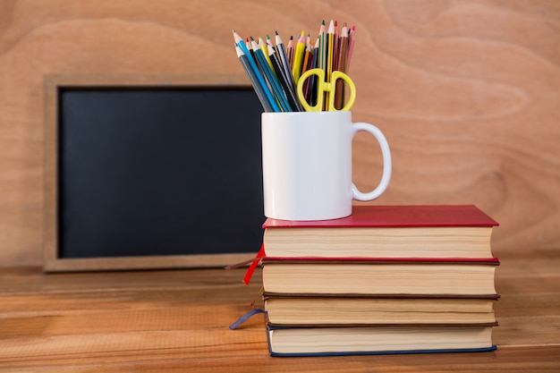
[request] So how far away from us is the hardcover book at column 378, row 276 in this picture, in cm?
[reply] about 84.6 cm
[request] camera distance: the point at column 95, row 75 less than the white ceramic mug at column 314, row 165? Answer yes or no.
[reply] no
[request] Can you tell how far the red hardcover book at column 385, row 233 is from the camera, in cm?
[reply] about 84.5 cm
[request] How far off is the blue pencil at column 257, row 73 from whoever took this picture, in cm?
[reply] about 87.7 cm
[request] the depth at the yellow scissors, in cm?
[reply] about 89.1 cm
